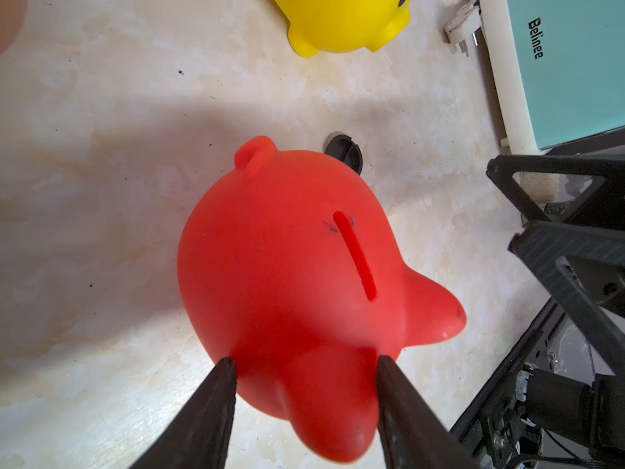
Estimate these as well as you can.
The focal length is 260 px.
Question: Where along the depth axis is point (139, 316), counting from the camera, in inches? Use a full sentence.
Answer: In this image, the depth of point (139, 316) is roughly 5.5 inches.

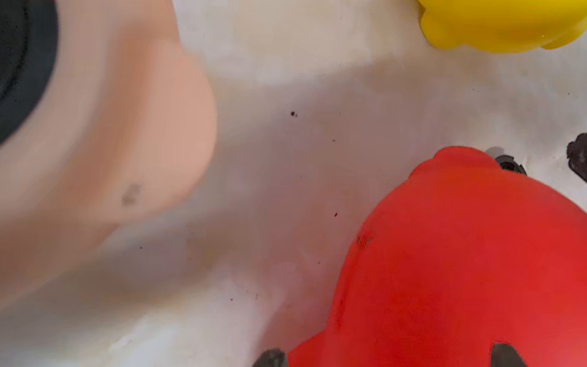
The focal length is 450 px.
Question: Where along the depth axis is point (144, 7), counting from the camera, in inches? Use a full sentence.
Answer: In this image, the depth of point (144, 7) is roughly 3.1 inches.

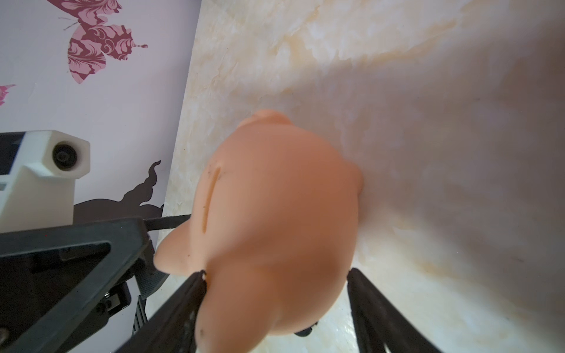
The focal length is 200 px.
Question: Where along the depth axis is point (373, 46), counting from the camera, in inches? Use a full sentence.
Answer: In this image, the depth of point (373, 46) is roughly 6.0 inches.

